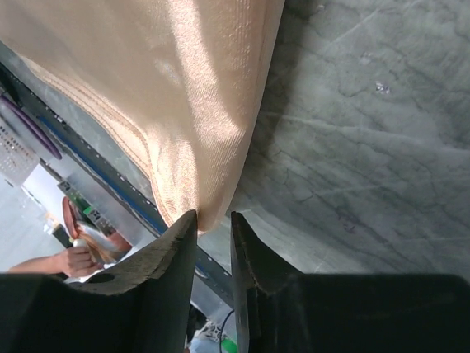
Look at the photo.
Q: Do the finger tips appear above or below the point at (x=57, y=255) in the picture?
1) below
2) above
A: 2
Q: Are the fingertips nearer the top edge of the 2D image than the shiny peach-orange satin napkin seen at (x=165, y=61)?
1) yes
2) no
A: 2
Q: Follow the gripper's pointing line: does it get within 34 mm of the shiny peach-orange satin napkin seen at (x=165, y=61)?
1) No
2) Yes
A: 1
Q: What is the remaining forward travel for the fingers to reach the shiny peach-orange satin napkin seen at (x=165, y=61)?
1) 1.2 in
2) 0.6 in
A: 1
